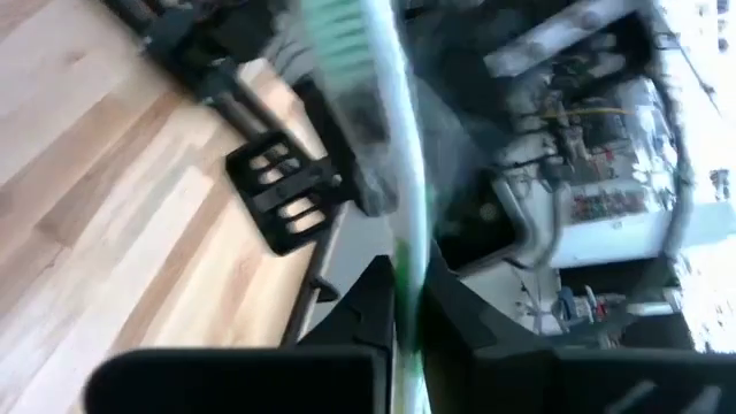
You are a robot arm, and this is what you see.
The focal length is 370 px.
What depth does the camera see the point at (354, 299) at?
a. 77 millimetres b. 9 millimetres c. 37 millimetres d. 18 millimetres
Answer: a
Work out how far the point at (465, 45) is from the point at (163, 227).
a. 844 millimetres b. 479 millimetres c. 1489 millimetres
Answer: b
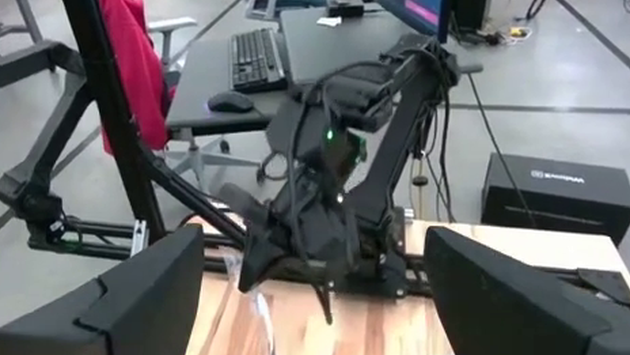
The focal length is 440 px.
What depth does the camera see the point at (241, 90) at?
a. 2531 millimetres b. 1153 millimetres c. 5554 millimetres
Answer: b
Work out how far the point at (492, 60) is from the point at (626, 10).
a. 3523 millimetres b. 1805 millimetres
Answer: b
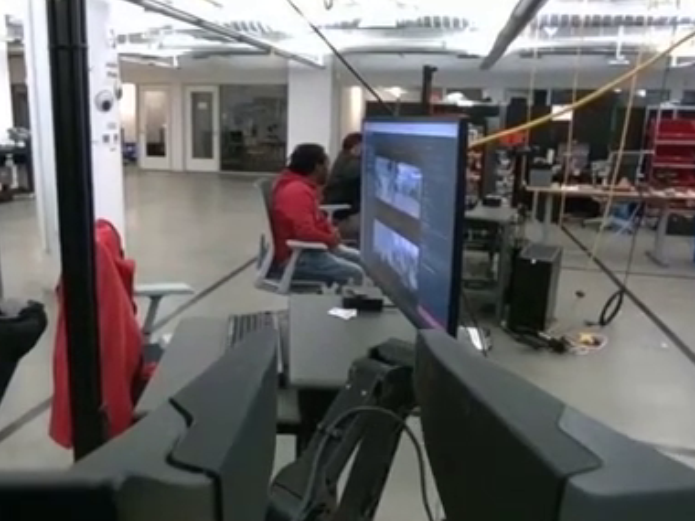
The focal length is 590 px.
What depth does the camera see the point at (147, 357) at?
a. 566 millimetres b. 1936 millimetres c. 1047 millimetres
Answer: b
Work out how far the point at (271, 15) is from the point at (147, 357).
a. 2701 millimetres b. 4214 millimetres
Answer: b
